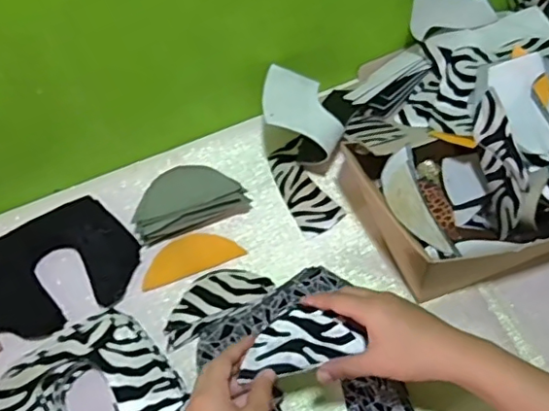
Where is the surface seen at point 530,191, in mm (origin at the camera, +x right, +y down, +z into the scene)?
(248, -13, 542)

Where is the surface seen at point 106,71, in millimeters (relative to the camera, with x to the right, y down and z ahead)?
(-161, -129, 576)

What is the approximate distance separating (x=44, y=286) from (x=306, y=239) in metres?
0.286

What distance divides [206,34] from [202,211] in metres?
0.188

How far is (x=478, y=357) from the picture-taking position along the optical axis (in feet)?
1.349

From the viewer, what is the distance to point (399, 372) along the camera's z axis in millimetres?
429

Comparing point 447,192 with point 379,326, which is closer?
point 379,326

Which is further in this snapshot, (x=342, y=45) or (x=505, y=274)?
(x=342, y=45)

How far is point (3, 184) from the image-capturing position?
0.677 m

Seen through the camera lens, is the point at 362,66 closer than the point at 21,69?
No

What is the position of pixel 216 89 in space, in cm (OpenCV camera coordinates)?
(-6.3, -12.8, 65.1)

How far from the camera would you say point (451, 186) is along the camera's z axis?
2.021 feet

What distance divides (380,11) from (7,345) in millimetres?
556

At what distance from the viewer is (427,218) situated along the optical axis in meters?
0.548

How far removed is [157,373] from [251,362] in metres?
0.119

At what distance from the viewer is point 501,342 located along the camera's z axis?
1.884 ft

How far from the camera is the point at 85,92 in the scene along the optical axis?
0.596 metres

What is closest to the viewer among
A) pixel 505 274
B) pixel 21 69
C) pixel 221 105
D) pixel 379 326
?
pixel 379 326

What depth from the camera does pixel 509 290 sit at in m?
0.592

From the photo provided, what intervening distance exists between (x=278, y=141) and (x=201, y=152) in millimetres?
95

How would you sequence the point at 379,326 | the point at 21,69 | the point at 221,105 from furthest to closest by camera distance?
the point at 221,105 > the point at 21,69 > the point at 379,326

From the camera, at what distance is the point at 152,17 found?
0.552 metres

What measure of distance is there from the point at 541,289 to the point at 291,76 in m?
0.361
